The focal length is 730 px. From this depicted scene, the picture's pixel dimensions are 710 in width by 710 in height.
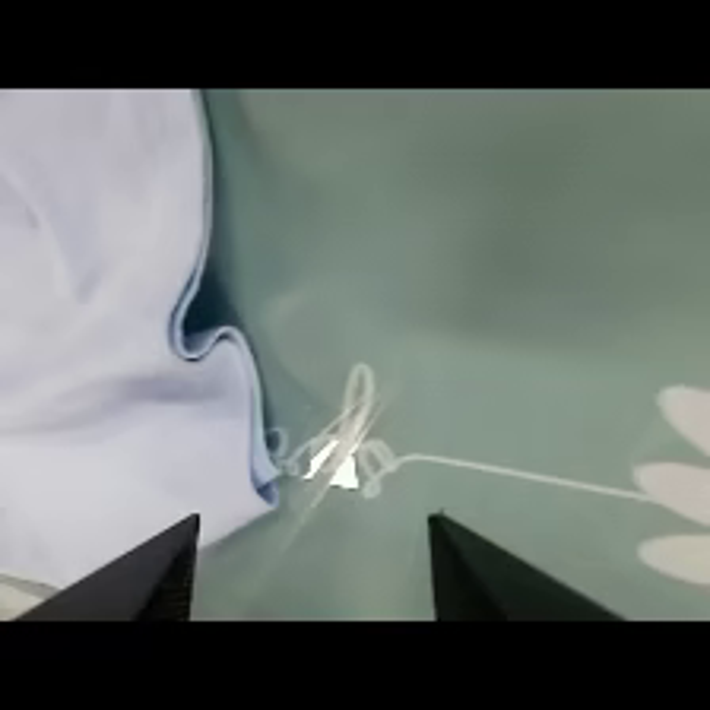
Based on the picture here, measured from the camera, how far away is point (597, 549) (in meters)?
0.21

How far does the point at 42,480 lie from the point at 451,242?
0.25 meters

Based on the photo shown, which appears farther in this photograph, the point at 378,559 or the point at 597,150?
the point at 378,559

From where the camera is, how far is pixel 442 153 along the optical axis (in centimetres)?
17.6

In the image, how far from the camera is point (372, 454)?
234mm

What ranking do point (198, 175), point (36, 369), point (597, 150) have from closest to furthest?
point (597, 150) < point (198, 175) < point (36, 369)

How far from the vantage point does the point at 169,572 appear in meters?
0.16

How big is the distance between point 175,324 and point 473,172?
11.5 centimetres

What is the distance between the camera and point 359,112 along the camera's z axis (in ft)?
0.60

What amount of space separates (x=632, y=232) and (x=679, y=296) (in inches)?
0.71

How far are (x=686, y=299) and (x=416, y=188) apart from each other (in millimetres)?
68

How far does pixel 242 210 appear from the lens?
215 millimetres

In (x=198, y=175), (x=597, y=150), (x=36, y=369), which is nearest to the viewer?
(x=597, y=150)

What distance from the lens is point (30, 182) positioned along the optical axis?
255mm

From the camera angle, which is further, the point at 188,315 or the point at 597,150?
the point at 188,315

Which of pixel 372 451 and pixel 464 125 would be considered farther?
pixel 372 451

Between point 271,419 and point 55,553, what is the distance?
188 mm

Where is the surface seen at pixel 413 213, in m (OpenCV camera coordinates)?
(0.027, -0.046, 0.186)

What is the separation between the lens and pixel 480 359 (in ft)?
0.64

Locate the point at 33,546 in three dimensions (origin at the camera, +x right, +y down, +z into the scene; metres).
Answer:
(-0.146, 0.081, 0.386)

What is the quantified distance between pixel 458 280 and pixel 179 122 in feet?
0.31

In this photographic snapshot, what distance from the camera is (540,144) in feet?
0.54

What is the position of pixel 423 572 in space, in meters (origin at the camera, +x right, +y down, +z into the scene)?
(0.039, 0.061, 0.247)
